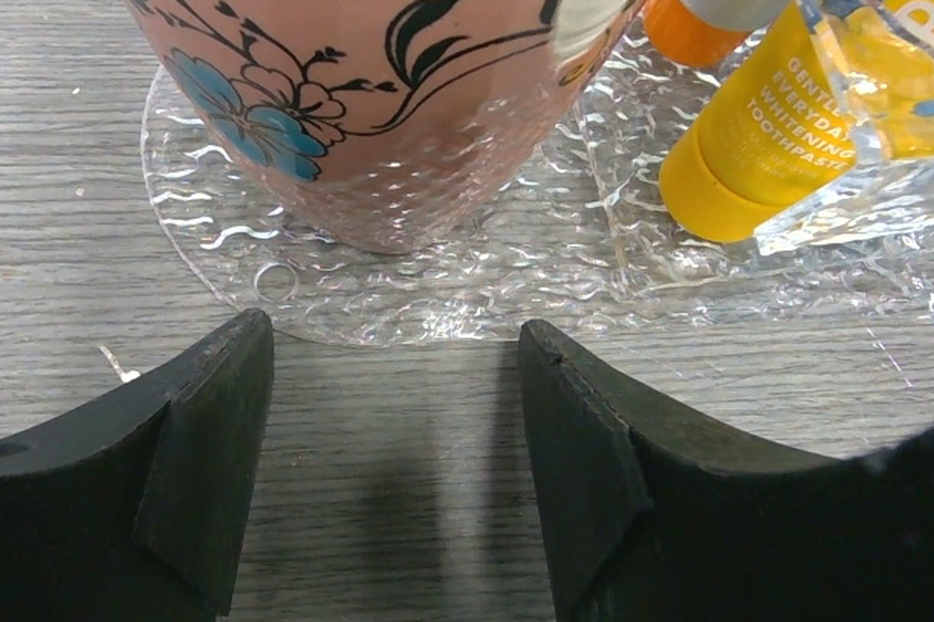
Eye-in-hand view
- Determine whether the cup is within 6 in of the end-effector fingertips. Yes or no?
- Yes.
